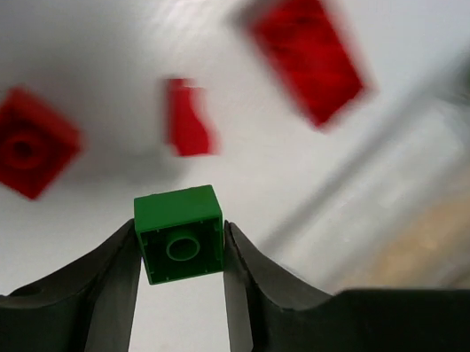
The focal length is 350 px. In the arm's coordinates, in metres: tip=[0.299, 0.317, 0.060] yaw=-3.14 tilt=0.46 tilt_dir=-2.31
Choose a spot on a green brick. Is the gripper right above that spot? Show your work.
Green brick: at (177, 211)
Where the gripper would land: (183, 229)
Gap right in the picture ≈ -0.004 m
Gap up in the picture ≈ 0.015 m
Picture right, in the arm's axes = (cos(yaw), sin(yaw)) = (cos(-3.14), sin(-3.14)) = (-1.000, -0.002)
Picture up, in the arm's axes = (-sin(yaw), cos(yaw)) = (0.002, -1.000)
Move = gap right × picture right + gap up × picture up = -0.004 × (-1.000, -0.002) + 0.015 × (0.002, -1.000) = (0.004, -0.015) m
Target = tip + move = (0.299, 0.317) + (0.004, -0.015) = (0.303, 0.302) m
Distance to move = √(0.004² + (-0.015)²) = 0.016 m
Lined up (within 0.02 m)? 0.016 < 0.02, so yes
